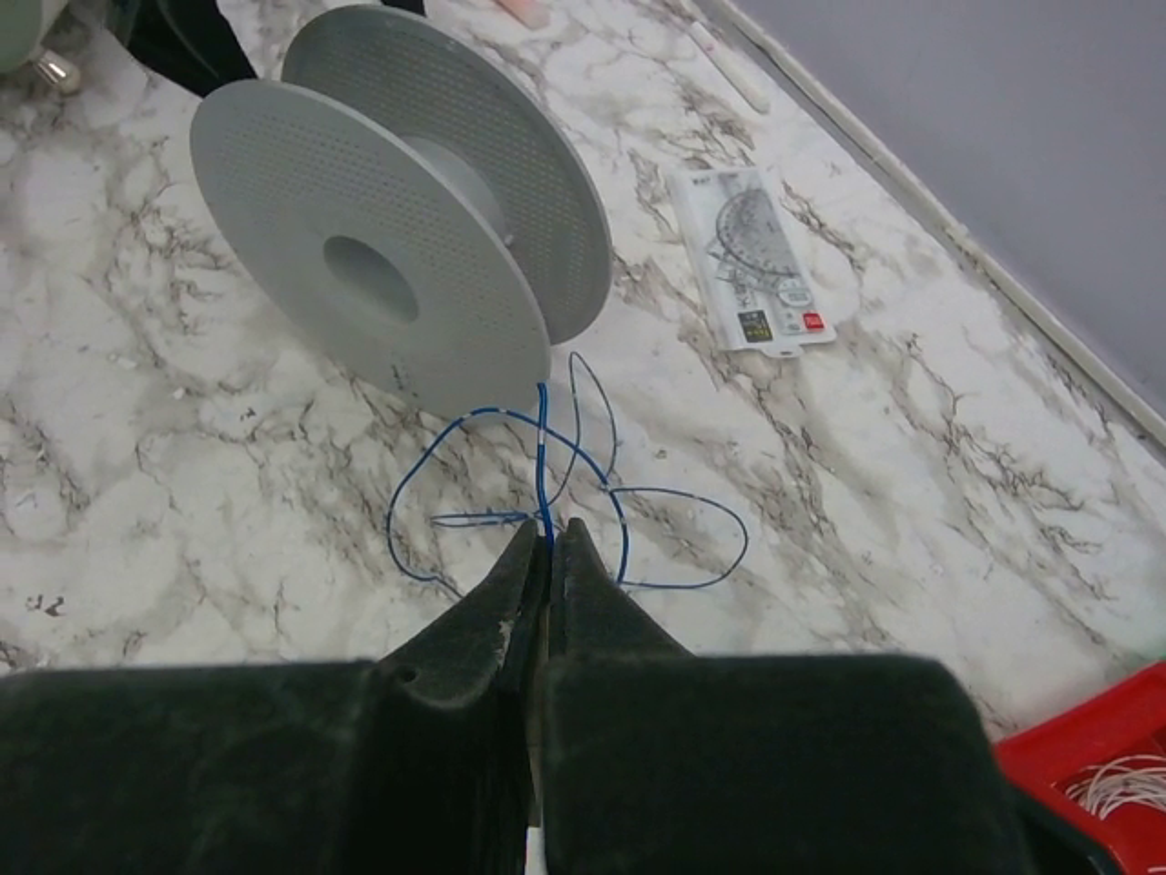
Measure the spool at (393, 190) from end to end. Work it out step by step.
Real size ≈ 14.4 cm
Endpoints: (280, 77), (549, 347)
Size in pixels = sqrt((549 - 280)^2 + (347 - 77)^2) = 381 px
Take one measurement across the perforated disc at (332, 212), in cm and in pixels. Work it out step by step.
Real size ≈ 18.7 cm
Endpoints: (213, 93), (527, 408)
Size in pixels = sqrt((527 - 213)^2 + (408 - 93)^2) = 445 px
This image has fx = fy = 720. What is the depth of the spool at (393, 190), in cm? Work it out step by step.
Depth = focal length * real size / size in pixels = 720 * 14.4 / 381 = 27.2 cm
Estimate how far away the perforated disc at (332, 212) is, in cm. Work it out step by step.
Depth = focal length * real size / size in pixels = 720 * 18.7 / 445 = 30.3 cm
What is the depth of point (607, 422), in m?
0.436
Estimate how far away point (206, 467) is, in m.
0.401
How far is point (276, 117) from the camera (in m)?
0.273
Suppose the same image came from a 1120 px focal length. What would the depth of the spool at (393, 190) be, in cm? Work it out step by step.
Depth = focal length * real size / size in pixels = 1120 * 14.4 / 381 = 42.3 cm
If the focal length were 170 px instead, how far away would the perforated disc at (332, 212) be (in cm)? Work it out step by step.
Depth = focal length * real size / size in pixels = 170 * 18.7 / 445 = 7.1 cm
